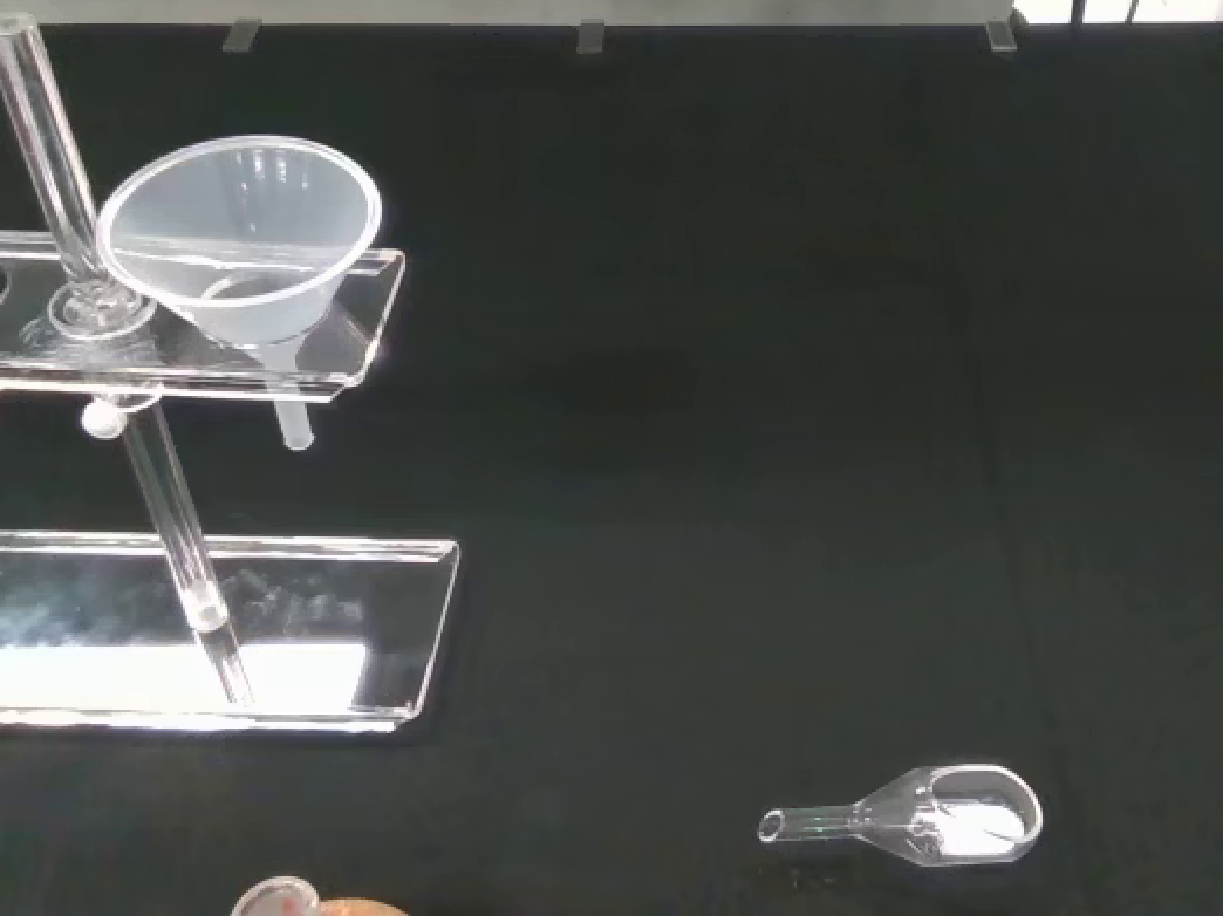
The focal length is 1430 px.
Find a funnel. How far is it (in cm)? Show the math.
Position in the image: (237, 233)
Edge pixels: (147, 166), (339, 284)
Size in the image = √((339 − 147)² + (284 − 166)²) = 225 px
Physical size ≈ 8.0 cm
Depth = focal length × physical size / size in the image = 1430 × 8.0 / 225 = 50.8 cm
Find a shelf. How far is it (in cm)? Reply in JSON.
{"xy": [354, 336], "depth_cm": 49.9}
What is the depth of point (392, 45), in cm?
102.0
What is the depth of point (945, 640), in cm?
62.2
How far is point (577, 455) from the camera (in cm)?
70.4
